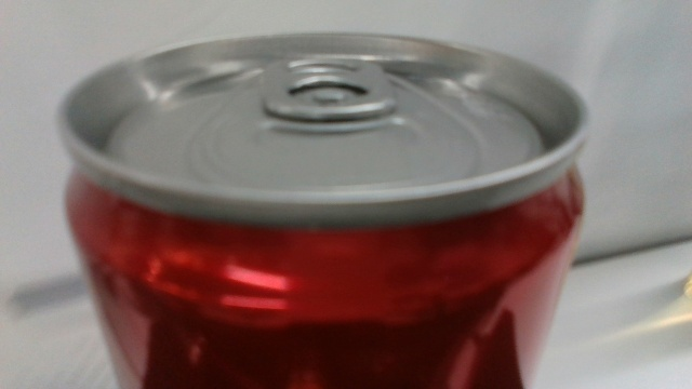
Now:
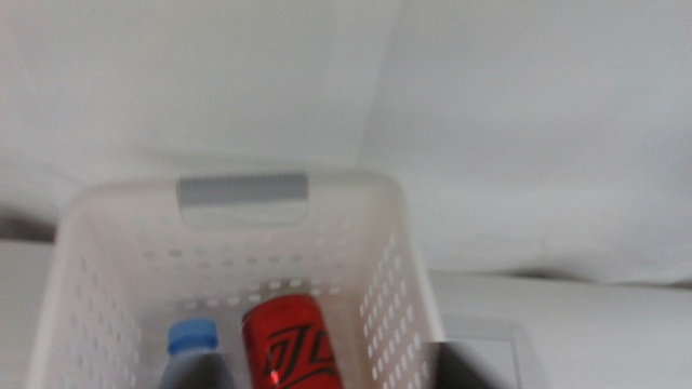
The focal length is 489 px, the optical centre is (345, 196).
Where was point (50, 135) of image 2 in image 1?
out of view
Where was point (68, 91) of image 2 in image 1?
out of view
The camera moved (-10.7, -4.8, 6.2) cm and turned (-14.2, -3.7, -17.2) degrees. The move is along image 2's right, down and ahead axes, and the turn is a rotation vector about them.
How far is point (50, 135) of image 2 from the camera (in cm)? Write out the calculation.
Match in image 1: out of view, so can't triangulate
Estimated depth: about 25.5 cm
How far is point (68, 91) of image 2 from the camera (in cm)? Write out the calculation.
Match in image 1: out of view, so can't triangulate
Estimated depth: about 22.6 cm
